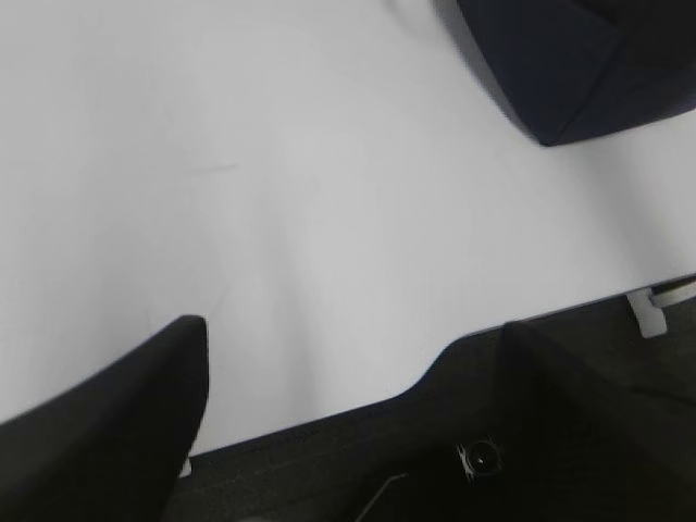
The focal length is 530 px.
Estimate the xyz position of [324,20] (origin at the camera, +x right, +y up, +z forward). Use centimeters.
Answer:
(-1.7, 16.1, 38.8)

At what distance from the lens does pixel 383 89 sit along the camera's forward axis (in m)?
0.37

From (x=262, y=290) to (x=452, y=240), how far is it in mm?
121

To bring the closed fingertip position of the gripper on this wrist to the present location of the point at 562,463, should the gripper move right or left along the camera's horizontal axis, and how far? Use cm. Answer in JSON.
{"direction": "right", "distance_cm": 3.3}

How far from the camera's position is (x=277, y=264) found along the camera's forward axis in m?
0.32

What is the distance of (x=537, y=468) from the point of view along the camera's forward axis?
100mm

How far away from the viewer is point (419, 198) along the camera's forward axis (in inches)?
13.51

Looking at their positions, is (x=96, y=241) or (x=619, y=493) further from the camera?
(x=96, y=241)

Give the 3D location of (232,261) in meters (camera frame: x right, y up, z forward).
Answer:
(-0.070, -0.011, 0.323)

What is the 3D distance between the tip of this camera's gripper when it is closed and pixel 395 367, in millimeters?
191

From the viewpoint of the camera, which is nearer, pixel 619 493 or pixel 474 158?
pixel 619 493

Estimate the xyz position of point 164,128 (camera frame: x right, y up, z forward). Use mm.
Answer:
(-121, 75, 354)

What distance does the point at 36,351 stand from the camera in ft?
0.99

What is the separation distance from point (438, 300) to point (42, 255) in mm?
237

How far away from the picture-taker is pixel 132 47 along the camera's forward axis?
0.37 m

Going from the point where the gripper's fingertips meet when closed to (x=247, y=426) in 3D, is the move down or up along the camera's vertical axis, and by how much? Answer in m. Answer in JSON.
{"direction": "down", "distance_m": 0.068}

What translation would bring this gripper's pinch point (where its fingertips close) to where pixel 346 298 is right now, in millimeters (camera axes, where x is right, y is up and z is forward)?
(-3, -1, 198)

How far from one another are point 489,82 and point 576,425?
0.33 m

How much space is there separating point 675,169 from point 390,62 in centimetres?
20.4

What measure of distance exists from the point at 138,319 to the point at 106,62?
18.3 cm

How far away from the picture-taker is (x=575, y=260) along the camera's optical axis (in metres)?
0.33

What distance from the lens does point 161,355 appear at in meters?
0.10

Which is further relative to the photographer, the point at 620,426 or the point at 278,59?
the point at 278,59

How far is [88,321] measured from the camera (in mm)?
307

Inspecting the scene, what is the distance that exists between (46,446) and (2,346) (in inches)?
11.18
